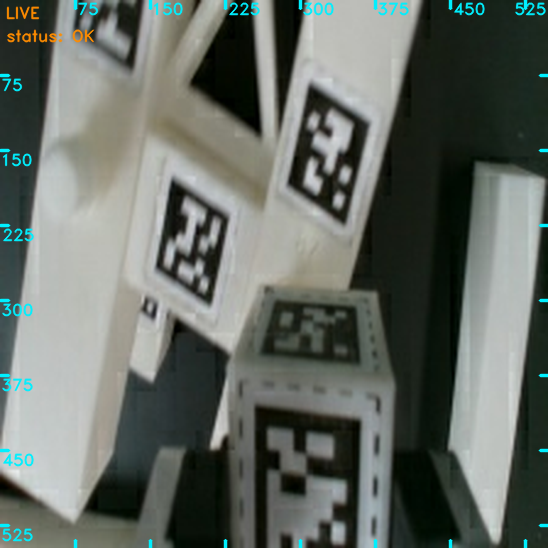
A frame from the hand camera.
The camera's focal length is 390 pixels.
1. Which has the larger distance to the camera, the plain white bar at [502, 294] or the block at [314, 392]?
plain white bar
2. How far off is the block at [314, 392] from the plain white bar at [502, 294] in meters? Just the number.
0.159
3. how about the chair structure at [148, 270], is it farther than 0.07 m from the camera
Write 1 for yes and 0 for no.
1
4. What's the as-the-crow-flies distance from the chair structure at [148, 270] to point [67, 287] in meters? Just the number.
0.028
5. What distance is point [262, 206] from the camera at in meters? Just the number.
0.130
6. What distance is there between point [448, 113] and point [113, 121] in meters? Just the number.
0.169
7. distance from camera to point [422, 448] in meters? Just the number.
0.239
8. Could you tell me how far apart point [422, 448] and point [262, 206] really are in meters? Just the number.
0.162
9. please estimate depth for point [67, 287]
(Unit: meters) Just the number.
0.136
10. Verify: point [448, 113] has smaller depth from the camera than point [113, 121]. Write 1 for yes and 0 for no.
0
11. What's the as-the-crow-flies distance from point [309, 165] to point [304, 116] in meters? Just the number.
0.009
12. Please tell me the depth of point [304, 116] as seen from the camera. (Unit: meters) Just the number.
0.120
